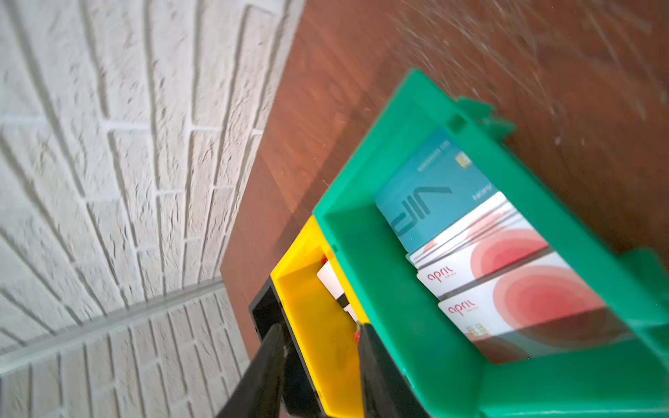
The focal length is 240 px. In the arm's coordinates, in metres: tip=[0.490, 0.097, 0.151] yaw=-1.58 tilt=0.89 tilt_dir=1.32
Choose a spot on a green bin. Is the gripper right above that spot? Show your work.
Green bin: pixel (593, 372)
Where the gripper would land: (449, 256)
Error right in the image ≈ 0.074 m
Error up in the image ≈ -0.030 m
Image right, in the arm's axes = (cos(yaw), sin(yaw)) = (cos(-1.58), sin(-1.58)) = (-0.009, -1.000)
Image up, in the arm's axes = (-sin(yaw), cos(yaw)) = (1.000, -0.009)
Move = error right · image right + error up · image up = 0.074 · (-0.009, -1.000) + (-0.030) · (1.000, -0.009) = (-0.031, -0.074) m
Goal = tip + move = (0.490, 0.097) + (-0.031, -0.074) = (0.459, 0.023) m
Distance to move = √((-0.031)² + (-0.074)²) = 0.080 m
Lined up (within 0.02 m)? 0.080 ≥ 0.02, so no
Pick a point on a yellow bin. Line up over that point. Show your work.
Yellow bin: pixel (324, 327)
Where the gripper would land: (449, 256)
Error right in the image ≈ -0.108 m
Error up in the image ≈ -0.118 m
Image right, in the arm's axes = (cos(yaw), sin(yaw)) = (cos(-1.58), sin(-1.58)) = (-0.009, -1.000)
Image up, in the arm's axes = (-sin(yaw), cos(yaw)) = (1.000, -0.009)
Move = error right · image right + error up · image up = -0.108 · (-0.009, -1.000) + (-0.118) · (1.000, -0.009) = (-0.117, 0.109) m
Goal = tip + move = (0.490, 0.097) + (-0.117, 0.109) = (0.373, 0.206) m
Distance to move = √((-0.117)² + 0.109²) = 0.160 m
Already lined up (within 0.02 m)? 0.160 ≥ 0.02, so no
